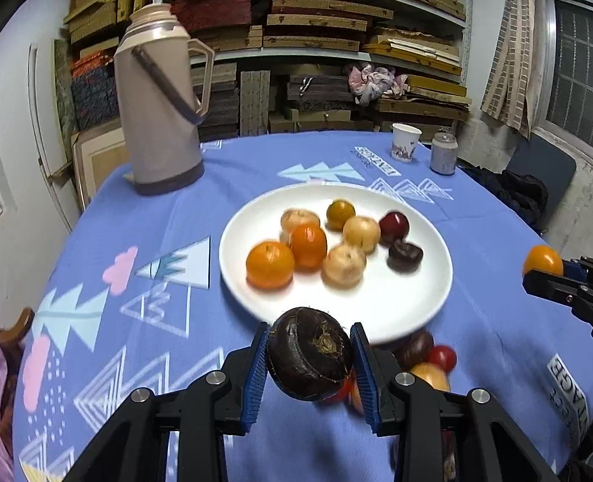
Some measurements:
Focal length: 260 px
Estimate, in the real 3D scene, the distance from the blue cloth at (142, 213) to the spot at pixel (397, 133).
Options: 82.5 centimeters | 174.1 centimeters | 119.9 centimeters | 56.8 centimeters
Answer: 56.8 centimeters
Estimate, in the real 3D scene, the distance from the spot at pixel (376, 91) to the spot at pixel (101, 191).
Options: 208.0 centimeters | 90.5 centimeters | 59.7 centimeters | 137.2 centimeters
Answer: 137.2 centimeters
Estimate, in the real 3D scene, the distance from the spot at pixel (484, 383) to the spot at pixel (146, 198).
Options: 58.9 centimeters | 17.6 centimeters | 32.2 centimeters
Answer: 58.9 centimeters
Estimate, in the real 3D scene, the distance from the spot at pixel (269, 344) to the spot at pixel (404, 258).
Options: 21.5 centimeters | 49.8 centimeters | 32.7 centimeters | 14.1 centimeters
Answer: 21.5 centimeters
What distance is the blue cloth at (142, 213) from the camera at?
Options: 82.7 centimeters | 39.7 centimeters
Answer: 39.7 centimeters
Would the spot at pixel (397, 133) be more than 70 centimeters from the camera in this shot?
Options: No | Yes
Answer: No
